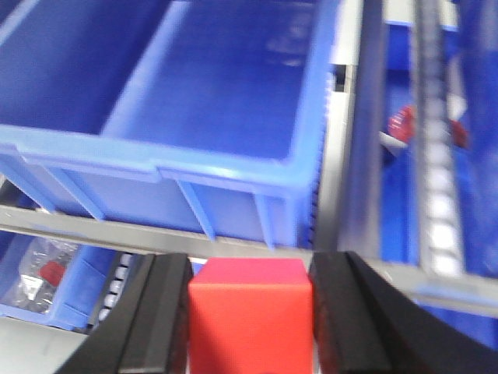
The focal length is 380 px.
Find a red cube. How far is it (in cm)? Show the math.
Location: (251, 304)
Opposite edges: (190, 315), (312, 315)
Size in the image = 312 - 190 = 122 px
Physical size: about 3.2 cm
Depth = focal length * physical size / size in the image = 380 * 3.2 / 122 = 10.0 cm
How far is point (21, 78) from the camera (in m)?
0.427
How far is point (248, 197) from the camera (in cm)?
32.0
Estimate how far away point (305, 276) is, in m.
0.106
